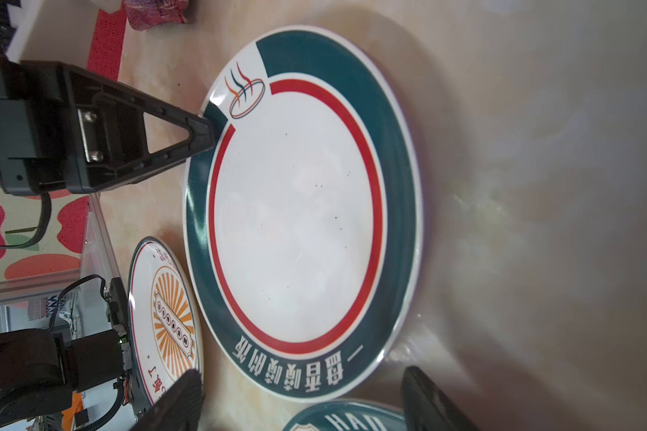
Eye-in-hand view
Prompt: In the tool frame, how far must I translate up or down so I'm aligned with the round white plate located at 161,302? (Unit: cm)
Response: Down by 10.9 cm.

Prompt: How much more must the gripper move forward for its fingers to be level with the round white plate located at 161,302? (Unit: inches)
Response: 6.5 in.

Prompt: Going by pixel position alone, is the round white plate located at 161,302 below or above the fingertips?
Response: Above.

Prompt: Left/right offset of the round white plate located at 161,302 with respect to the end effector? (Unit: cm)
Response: Left by 14.8 cm.

